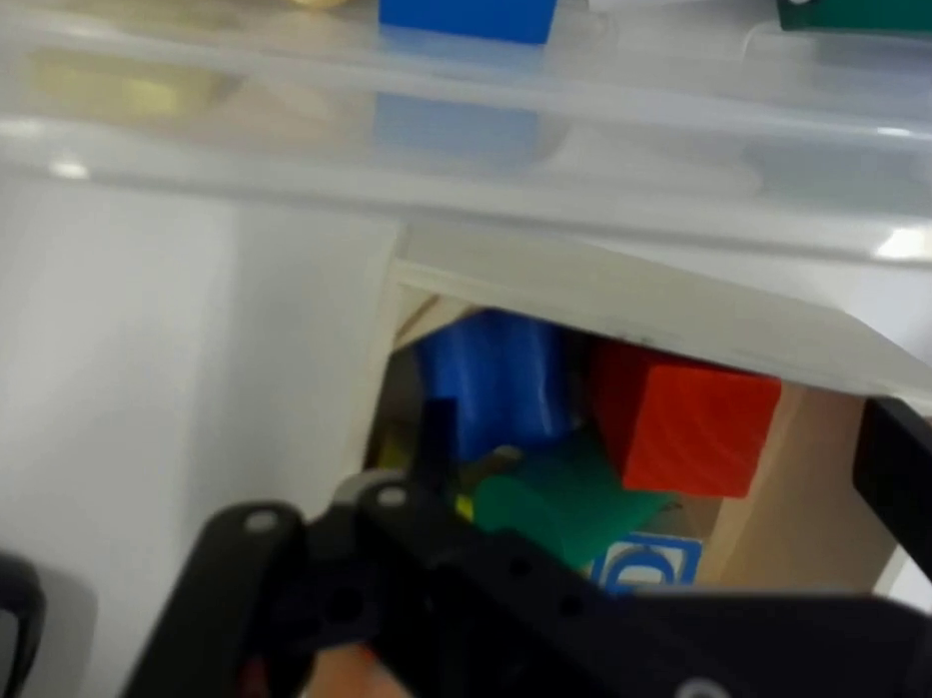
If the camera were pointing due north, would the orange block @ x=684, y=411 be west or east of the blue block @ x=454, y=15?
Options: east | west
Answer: east
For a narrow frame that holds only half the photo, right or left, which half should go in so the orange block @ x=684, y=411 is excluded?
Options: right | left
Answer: left
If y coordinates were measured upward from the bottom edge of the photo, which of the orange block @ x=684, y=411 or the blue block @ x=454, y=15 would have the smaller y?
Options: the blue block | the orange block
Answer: the orange block
